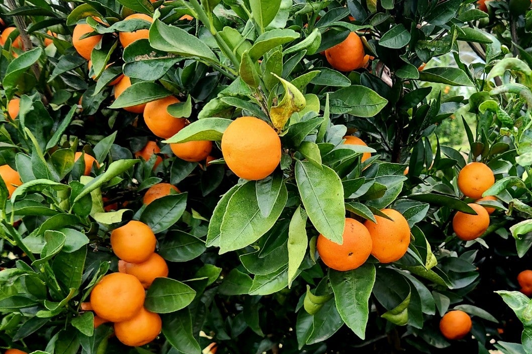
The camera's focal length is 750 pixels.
The real-world distance between pixel (402,148) and the cluster of oranges at pixel (129,285) is approximately 44cm.
Measured from the camera, pixel (402,148) is 109cm away.
Between the cluster of oranges at pixel (129,285) and the ripe orange at pixel (250,148), the one lying at greater depth is the cluster of oranges.
